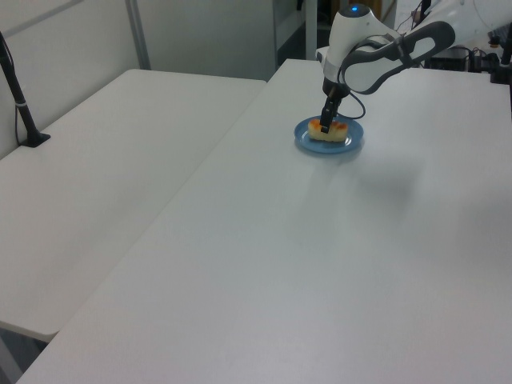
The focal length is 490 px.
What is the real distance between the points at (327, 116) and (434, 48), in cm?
37.3
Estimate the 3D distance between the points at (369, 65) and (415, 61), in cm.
9.6
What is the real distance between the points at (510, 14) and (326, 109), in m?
0.486
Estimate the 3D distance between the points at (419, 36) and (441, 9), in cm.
6.2
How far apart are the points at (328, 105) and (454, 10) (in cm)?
41.4
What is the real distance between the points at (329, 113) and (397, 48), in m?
0.304
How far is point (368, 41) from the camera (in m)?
1.098
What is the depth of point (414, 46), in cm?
97.5
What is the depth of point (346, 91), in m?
1.255
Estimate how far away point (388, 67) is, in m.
1.027
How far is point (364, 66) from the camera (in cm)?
104.8
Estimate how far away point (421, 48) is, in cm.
97.2
